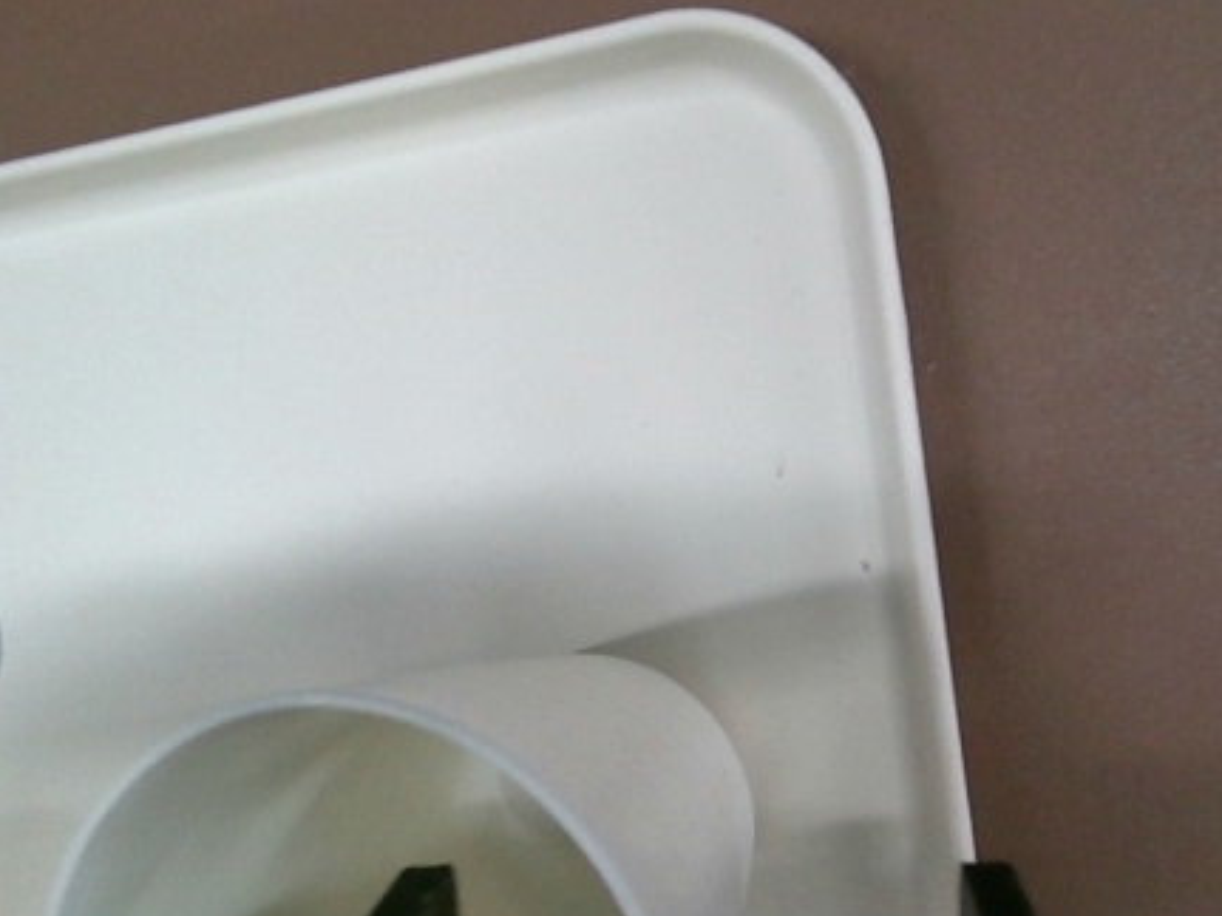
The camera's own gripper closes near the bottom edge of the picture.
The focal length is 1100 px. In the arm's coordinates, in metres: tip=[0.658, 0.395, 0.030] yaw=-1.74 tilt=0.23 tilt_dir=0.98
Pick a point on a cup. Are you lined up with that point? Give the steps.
Cup: at (628, 795)
Going straight down, the gripper lands at: (727, 865)
Error right in the picture ~ 0.000 m
Error up in the picture ~ 0.025 m
Picture right, in the arm's axes = (cos(yaw), sin(yaw)) = (cos(-1.74), sin(-1.74)) = (-0.168, -0.986)
Picture up, in the arm's axes = (-sin(yaw), cos(yaw)) = (0.986, -0.168)
Move = error right * picture right + error up * picture up = 0.000 * (-0.168, -0.986) + 0.025 * (0.986, -0.168) = (0.025, -0.004) m
New position = tip + move = (0.658, 0.395) + (0.025, -0.004) = (0.683, 0.391) m
Distance to move = sqrt(0.025**2 + (-0.004)**2) = 0.025 m
Lined up (within 0.02 m)? 0.025 >= 0.02, so no
